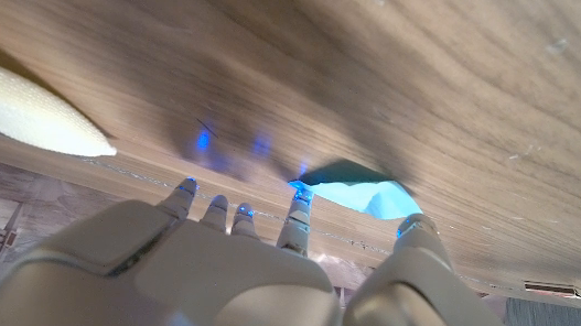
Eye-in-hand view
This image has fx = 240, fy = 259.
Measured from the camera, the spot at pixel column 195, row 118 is 137 mm away.
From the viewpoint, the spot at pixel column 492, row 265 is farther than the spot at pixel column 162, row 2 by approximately 267 mm.
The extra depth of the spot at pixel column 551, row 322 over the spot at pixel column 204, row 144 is 1020 mm.
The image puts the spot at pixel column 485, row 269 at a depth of 376 mm.
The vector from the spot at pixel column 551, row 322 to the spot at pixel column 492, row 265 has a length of 1380 mm.
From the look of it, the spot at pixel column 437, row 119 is 103 mm from the camera.
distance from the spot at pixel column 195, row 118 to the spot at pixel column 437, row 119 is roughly 117 mm
